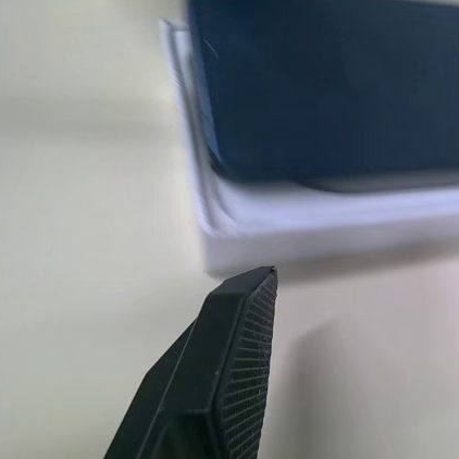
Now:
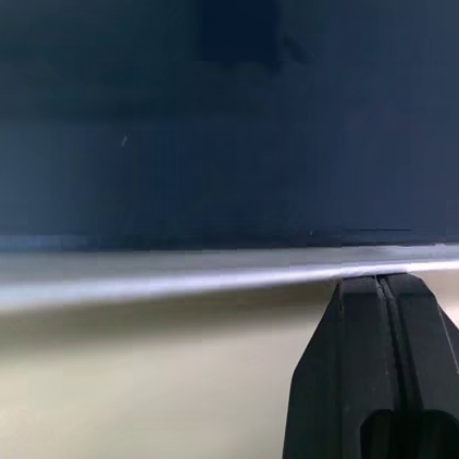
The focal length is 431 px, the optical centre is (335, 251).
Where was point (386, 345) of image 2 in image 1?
on the gripper
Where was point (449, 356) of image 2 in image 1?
on the gripper
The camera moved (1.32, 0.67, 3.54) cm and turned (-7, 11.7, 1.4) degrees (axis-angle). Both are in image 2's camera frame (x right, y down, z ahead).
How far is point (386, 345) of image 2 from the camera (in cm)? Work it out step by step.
Match in image 1: it moves with the camera, so can't triangulate
Depth by eye: about 6.9 cm
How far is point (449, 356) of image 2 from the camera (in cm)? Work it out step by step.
Match in image 1: it moves with the camera, so can't triangulate
Depth by eye: about 6.5 cm
